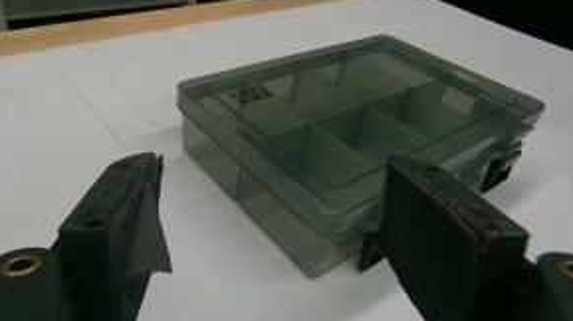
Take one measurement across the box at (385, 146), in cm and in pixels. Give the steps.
Physical size ≈ 20.6 cm
Edge pixels: (220, 185), (542, 110)
Size in pixels = √((542 - 220)² + (185 - 110)²) = 331 px
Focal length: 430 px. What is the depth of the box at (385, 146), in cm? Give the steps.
Distance from the camera = focal length × physical size / size in pixels = 430 × 20.6 / 331 = 26.8 cm
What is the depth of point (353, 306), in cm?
20.1
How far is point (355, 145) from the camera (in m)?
0.281
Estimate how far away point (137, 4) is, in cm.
178.1
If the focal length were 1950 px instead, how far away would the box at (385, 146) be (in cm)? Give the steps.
Distance from the camera = focal length × physical size / size in pixels = 1950 × 20.6 / 331 = 121.4 cm
